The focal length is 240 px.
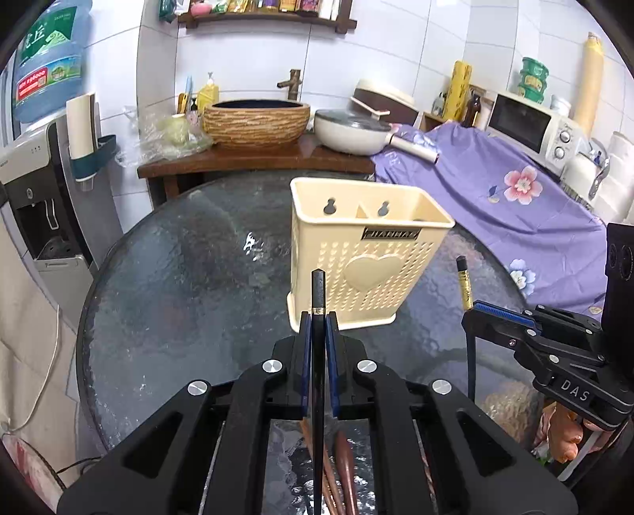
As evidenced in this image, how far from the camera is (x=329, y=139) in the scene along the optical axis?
0.758 meters

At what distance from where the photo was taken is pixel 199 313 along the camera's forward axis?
0.885 ft

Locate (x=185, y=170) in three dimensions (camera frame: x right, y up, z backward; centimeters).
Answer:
(-40.6, 26.3, -64.4)

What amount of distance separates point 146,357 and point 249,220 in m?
0.292

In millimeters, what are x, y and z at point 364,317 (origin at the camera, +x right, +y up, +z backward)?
(57, -73, -281)

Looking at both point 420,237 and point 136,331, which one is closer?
point 420,237

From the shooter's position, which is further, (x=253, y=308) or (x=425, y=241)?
(x=253, y=308)

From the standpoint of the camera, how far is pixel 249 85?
34.18 inches

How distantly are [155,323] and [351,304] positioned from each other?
0.779 ft

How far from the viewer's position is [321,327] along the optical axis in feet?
0.372

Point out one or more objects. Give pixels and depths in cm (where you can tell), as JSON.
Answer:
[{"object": "cream plastic utensil holder", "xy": [365, 254], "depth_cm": 20.1}, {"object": "wooden counter", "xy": [254, 159], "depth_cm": 67.6}, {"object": "round glass table", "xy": [178, 297]}, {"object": "water dispenser", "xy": [44, 206]}, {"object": "woven basin", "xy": [256, 121], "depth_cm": 63.1}, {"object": "black chopstick", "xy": [318, 293], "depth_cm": 11.9}]

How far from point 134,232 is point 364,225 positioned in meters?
0.416

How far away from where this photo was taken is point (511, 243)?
61.3cm

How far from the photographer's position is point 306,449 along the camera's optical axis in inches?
6.83

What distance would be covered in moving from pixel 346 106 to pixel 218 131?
68.4 cm

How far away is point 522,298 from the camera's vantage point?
1.181ft

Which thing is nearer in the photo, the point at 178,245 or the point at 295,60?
the point at 178,245

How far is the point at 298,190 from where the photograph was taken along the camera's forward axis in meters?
0.218
